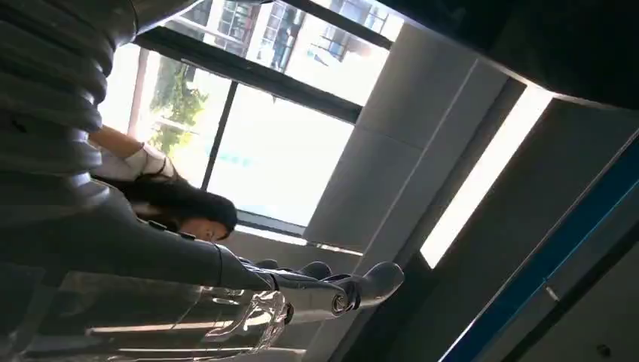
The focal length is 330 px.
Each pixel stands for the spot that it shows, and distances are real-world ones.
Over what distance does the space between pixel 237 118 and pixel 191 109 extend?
37.8 cm

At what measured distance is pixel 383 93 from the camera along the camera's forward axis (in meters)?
2.65

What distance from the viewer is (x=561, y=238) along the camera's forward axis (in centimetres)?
147.2

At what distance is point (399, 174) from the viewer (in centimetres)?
304.2

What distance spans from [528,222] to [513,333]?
2.673 ft

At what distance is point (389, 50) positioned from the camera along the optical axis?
2.50 metres

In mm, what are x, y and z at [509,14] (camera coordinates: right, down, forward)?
(215, -192, 367)

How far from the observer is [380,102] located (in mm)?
2686

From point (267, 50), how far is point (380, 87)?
3.094 ft

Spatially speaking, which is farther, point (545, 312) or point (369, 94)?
point (369, 94)

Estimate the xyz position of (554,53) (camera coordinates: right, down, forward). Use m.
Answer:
(0.283, -0.157, 0.389)

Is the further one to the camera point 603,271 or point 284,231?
point 284,231

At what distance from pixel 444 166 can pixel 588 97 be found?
2.78 metres

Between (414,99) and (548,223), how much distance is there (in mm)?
1350

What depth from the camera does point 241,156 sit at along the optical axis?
9.561 feet

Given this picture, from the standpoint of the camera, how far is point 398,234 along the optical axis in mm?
3402

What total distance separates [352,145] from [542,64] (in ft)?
8.05

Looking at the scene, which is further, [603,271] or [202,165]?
[202,165]

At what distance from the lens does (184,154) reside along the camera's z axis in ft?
9.33

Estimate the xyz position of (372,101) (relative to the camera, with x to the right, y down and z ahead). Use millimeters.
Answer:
(429, -673, 2673)

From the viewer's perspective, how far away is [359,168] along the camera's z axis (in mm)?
2964
